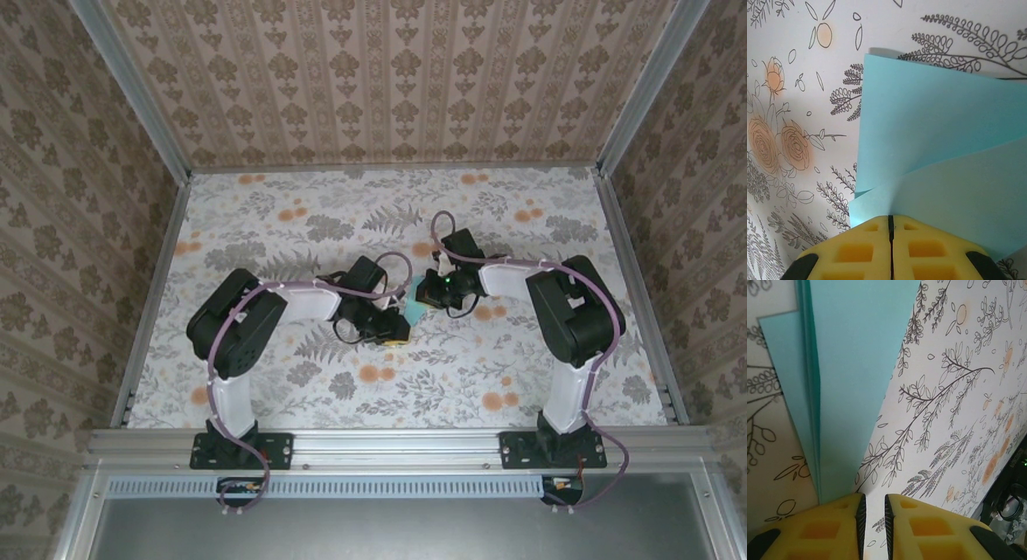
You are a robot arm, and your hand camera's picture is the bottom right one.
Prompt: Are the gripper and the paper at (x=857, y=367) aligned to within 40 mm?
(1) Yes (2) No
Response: 2

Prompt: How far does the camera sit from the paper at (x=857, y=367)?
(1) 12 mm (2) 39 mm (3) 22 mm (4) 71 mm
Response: 4

